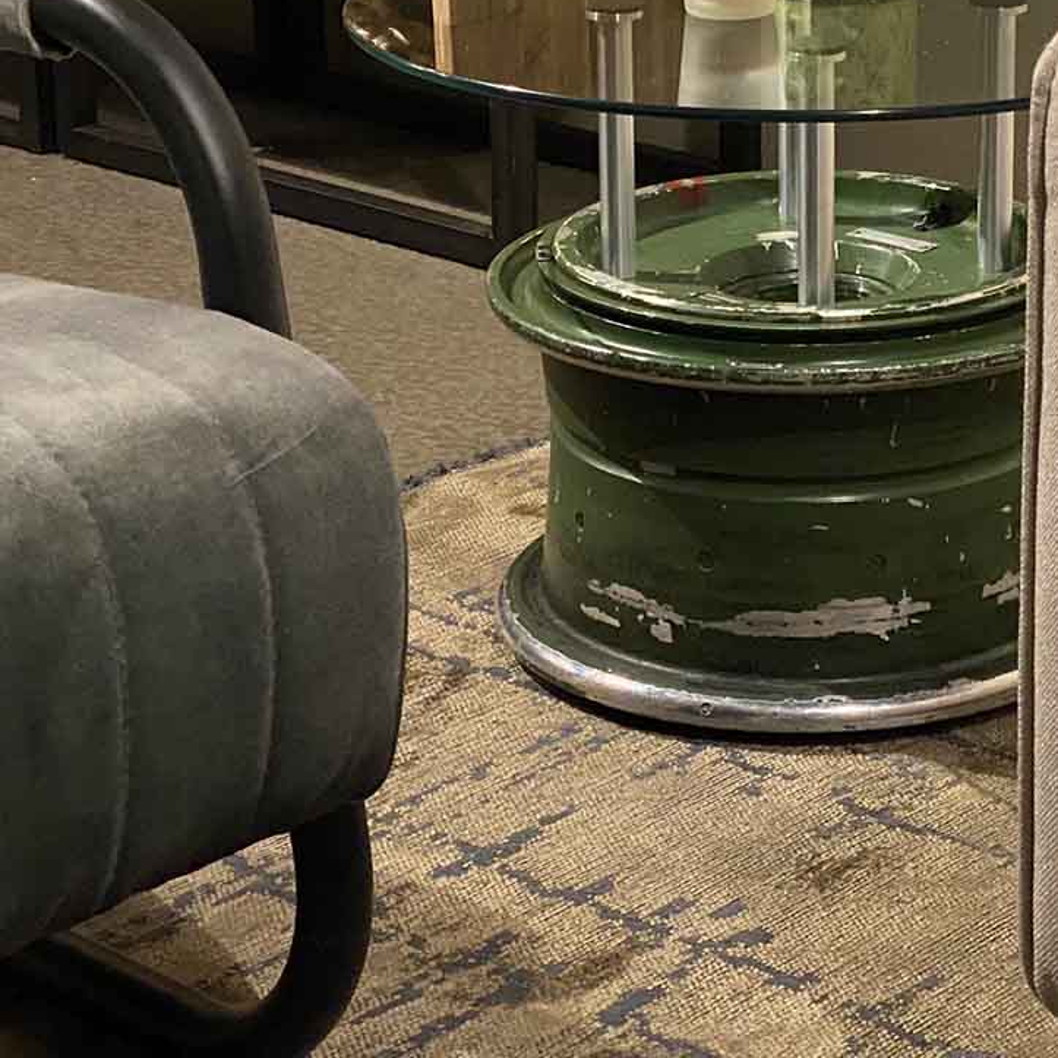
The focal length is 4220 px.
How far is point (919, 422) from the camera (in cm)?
302.6
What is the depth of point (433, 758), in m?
3.030
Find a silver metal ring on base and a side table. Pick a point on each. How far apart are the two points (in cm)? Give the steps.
Silver metal ring on base: pixel (723, 695), depth ≈ 305.9 cm
Side table: pixel (766, 319), depth ≈ 301.4 cm
Difference in the image plane ≈ 27.6 cm
Depth difference = 305.9 − 301.4 = 4.5 cm
Straight-line distance = √(difference in the image plane² + depth difference²) = √(27.6² + 4.5²) = 28.0 cm
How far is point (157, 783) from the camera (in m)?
2.394
